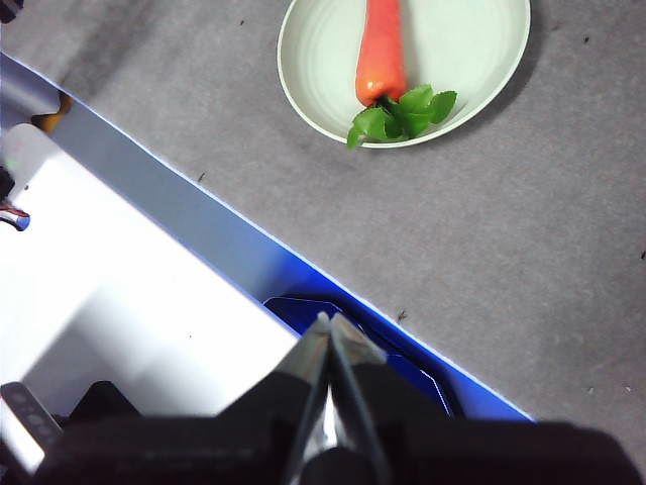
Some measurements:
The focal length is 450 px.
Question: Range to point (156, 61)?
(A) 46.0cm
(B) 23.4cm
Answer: (A)

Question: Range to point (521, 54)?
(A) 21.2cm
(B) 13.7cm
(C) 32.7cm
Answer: (C)

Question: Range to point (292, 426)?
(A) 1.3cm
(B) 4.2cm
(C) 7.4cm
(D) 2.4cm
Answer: (C)

